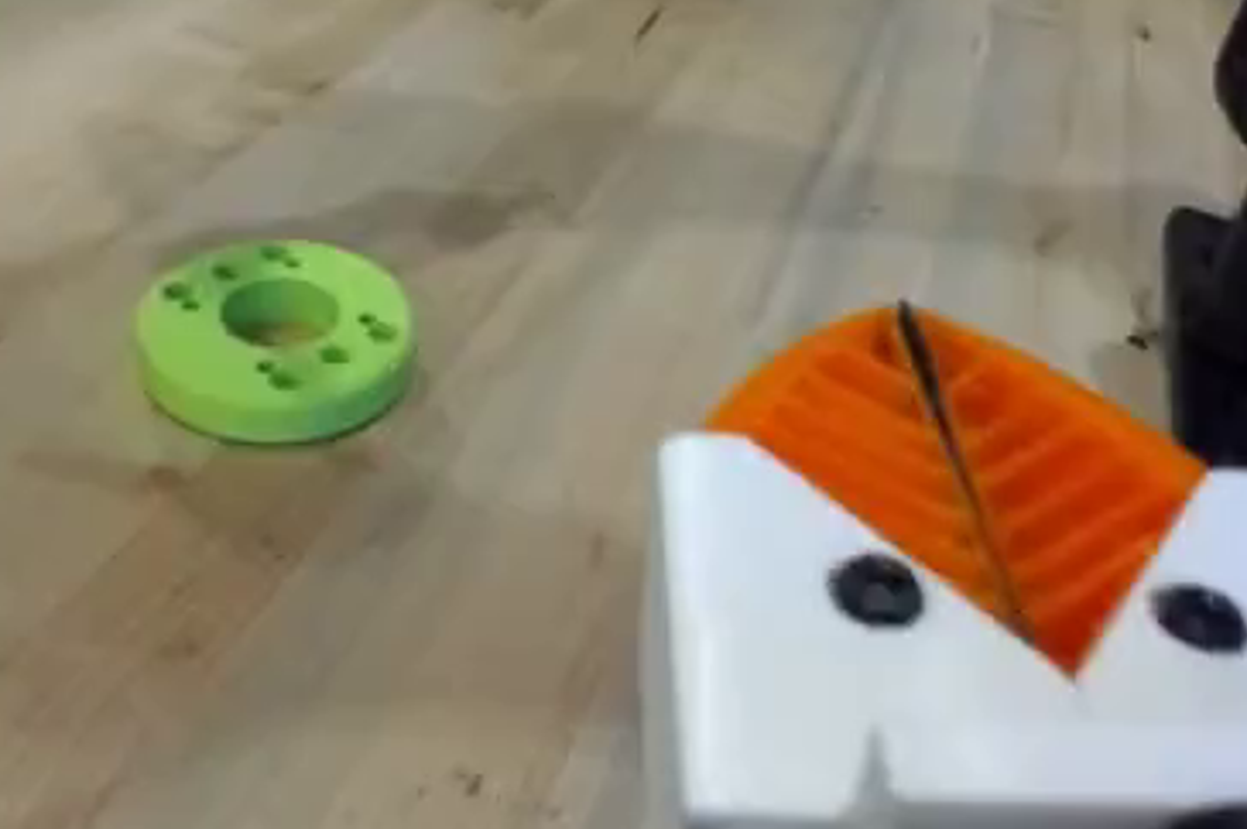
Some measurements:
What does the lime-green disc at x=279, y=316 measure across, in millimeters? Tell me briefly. A grasp on the lime-green disc at x=279, y=316 requires a jaw opening of about 86 mm.
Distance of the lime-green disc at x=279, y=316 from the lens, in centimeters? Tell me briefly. Along the camera's viewing axis, the lime-green disc at x=279, y=316 is 43.2 cm out.
